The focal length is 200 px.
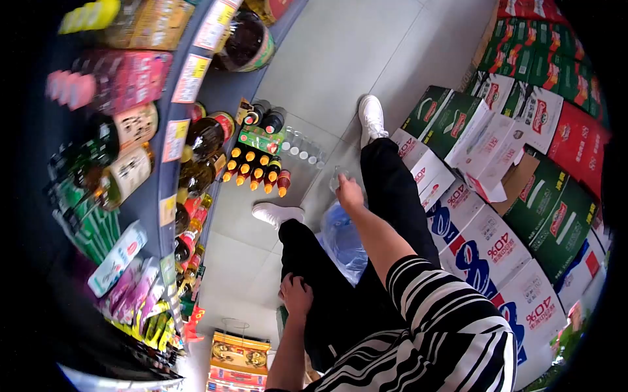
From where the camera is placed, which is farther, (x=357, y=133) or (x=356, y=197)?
(x=357, y=133)

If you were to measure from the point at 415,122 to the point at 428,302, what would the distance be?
0.747 m

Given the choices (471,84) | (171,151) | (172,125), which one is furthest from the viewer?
(471,84)

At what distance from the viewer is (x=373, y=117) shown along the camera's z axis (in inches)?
28.52

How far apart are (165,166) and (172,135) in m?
0.060

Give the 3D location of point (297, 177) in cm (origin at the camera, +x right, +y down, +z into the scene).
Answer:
(-6.2, -5.8, 93.7)

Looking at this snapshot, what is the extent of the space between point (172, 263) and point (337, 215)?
2.276 feet

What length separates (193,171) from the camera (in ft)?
1.667

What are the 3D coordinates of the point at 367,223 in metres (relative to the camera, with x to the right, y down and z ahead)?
(0.123, 0.073, 0.421)

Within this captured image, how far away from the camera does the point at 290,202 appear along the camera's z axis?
99.5 centimetres

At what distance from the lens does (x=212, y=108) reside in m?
0.636

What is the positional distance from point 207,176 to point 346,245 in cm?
56.5

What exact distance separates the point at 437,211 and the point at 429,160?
0.233 metres

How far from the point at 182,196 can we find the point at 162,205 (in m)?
0.164

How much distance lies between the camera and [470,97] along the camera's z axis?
0.690 m

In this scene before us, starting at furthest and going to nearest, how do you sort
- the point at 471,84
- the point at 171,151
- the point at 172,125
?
1. the point at 471,84
2. the point at 171,151
3. the point at 172,125

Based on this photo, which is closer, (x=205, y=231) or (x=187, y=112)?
(x=187, y=112)

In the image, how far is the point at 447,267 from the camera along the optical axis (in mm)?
548

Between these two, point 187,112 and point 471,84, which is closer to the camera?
point 187,112

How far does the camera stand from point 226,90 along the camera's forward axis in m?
0.637

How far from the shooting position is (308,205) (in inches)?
40.59

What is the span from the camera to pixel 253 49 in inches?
13.07

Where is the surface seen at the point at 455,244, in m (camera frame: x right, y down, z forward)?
(0.522, 0.199, 0.567)
